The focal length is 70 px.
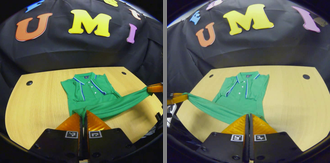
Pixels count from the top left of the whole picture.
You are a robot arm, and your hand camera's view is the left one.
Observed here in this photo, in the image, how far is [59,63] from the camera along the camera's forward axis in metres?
0.536

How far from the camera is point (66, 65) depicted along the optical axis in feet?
1.857

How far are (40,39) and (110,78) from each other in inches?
24.06

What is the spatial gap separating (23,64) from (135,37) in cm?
107.5

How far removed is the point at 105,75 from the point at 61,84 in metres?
0.329

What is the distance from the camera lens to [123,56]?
0.615 m

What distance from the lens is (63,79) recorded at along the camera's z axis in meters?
0.475

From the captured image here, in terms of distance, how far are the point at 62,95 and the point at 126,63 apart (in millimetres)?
765

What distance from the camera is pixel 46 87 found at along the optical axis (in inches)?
15.59

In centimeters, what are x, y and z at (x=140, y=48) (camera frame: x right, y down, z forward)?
(69.4, -45.1, 55.0)

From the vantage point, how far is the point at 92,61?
595 millimetres

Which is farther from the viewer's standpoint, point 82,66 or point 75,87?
point 82,66

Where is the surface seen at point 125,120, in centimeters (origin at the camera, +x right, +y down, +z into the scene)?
(19.2, 19.8, 23.2)

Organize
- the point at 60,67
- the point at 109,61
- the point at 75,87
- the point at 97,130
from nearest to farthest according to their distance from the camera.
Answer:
the point at 97,130
the point at 75,87
the point at 60,67
the point at 109,61

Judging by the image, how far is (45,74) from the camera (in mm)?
509

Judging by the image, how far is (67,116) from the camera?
0.852 feet

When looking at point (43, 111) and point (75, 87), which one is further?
point (75, 87)
